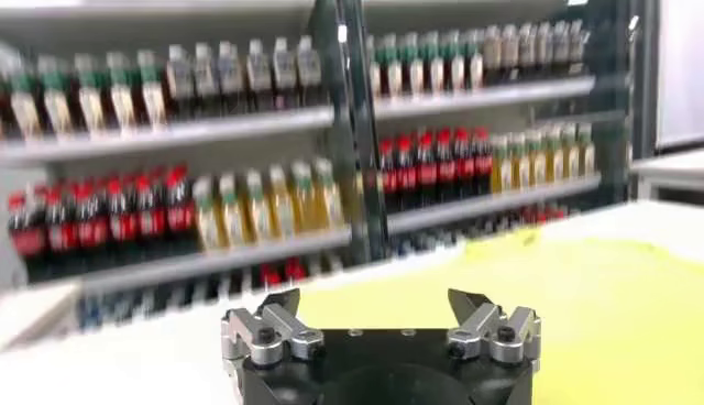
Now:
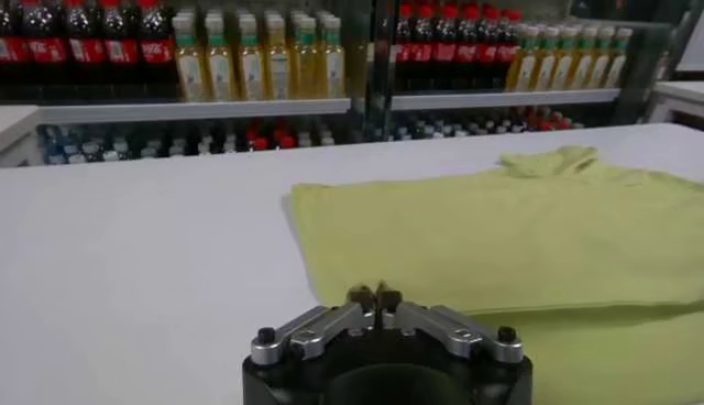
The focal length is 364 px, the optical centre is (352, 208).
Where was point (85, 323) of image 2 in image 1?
out of view
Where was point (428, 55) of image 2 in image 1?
[413, 179]
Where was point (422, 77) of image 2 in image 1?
[413, 197]
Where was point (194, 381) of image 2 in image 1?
out of view
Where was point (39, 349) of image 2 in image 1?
out of view
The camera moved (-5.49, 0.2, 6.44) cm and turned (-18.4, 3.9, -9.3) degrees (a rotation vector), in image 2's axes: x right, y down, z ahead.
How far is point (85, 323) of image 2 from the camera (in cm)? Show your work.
Same point in image 1: out of view, so can't triangulate
Depth by eye ≈ 24.4 cm
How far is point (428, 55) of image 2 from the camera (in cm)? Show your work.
Same point in image 1: (413, 179)
Lens distortion: small
Without the rotation = (413, 179) rotated by (18.4, -3.9, 9.3) degrees = (405, 65)
Disparity in x = 405 - 428 = -23 px
Pixels from centre = 405 - 352 = 53 px
Depth = (focal length * move right - pixels from centre * move ahead) / disparity = (364 * (-5.49) - 53 * 6.44) / (-23) = (-1998.36 - 341.32) / (-23) = -2339.68 / (-23) = 101.7 cm
